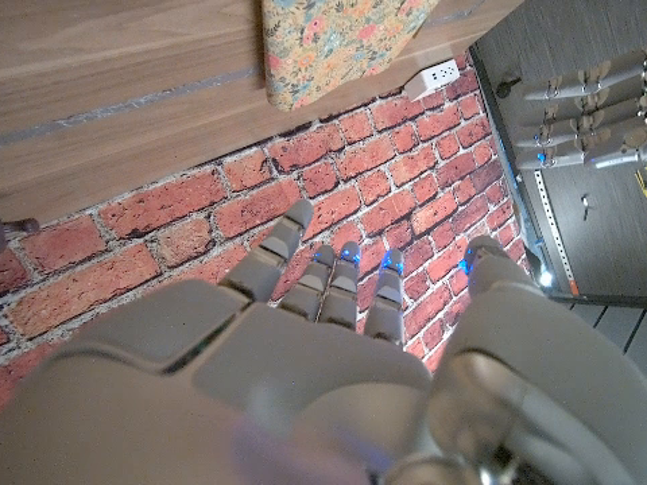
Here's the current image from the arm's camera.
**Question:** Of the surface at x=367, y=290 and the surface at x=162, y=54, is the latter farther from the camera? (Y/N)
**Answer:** N

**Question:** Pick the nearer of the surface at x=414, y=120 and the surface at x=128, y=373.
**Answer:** The surface at x=414, y=120 and the surface at x=128, y=373 differ in depth, and the closer of them is the surface at x=128, y=373.

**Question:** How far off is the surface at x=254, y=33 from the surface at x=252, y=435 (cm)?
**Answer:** The distance of the surface at x=252, y=435 from the surface at x=254, y=33 is about 33.6 centimetres.

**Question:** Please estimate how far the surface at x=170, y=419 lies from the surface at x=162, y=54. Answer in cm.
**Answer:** A string stretched from the surface at x=170, y=419 to the surface at x=162, y=54 would measure 30.3 centimetres.

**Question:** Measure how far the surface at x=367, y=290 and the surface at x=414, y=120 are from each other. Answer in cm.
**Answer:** The surface at x=367, y=290 and the surface at x=414, y=120 sit about 45.6 centimetres from each other.

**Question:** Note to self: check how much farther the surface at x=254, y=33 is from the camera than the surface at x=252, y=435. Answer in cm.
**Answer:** Along the optical axis, the surface at x=254, y=33 is offset behind the surface at x=252, y=435 by 25.3 centimetres.

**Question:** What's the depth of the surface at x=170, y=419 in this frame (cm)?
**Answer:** The scene depth at the surface at x=170, y=419 is 5.2 centimetres.

